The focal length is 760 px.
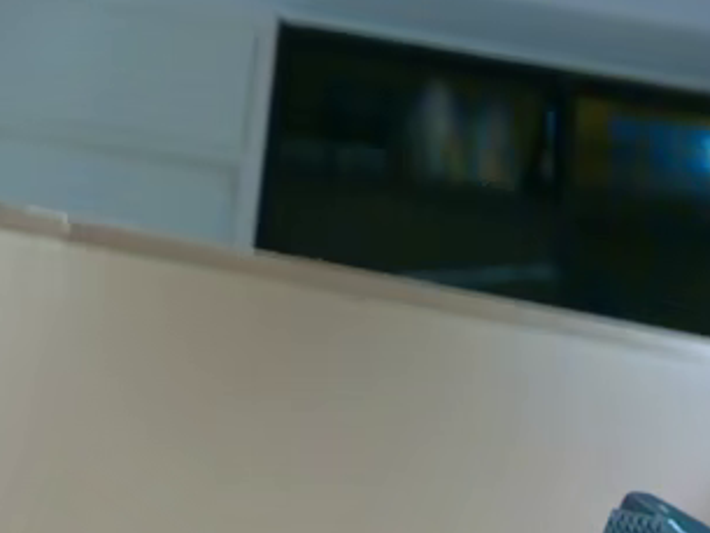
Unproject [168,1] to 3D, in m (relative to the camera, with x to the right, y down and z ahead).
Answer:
(-0.668, -0.953, 2.639)

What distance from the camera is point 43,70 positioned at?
2.49m

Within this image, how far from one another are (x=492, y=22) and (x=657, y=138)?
0.75 meters

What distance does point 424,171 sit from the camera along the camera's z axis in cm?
271.5

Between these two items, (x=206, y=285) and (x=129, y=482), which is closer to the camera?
(x=129, y=482)

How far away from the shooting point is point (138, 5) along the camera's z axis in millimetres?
2631

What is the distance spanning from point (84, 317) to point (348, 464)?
0.36m

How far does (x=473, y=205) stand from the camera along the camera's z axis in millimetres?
2733

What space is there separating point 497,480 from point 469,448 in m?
0.05

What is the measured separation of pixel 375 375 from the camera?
956 millimetres

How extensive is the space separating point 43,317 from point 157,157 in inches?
70.16

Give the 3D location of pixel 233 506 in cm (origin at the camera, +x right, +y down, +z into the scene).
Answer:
(-14.2, 27.9, 86.6)

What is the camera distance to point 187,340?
0.89 m

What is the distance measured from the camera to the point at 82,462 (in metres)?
0.82

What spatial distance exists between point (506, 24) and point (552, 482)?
6.447 feet

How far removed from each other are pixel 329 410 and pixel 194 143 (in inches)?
72.34

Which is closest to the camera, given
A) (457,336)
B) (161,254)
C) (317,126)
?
(161,254)

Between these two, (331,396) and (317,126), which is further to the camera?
(317,126)

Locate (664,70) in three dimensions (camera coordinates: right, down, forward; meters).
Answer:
(1.020, -0.658, 2.757)

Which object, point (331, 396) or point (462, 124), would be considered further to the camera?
point (462, 124)

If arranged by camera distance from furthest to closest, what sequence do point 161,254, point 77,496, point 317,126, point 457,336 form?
point 317,126 > point 457,336 > point 161,254 > point 77,496

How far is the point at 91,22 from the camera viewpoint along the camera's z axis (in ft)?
8.43

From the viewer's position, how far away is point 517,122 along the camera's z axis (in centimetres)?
283.0
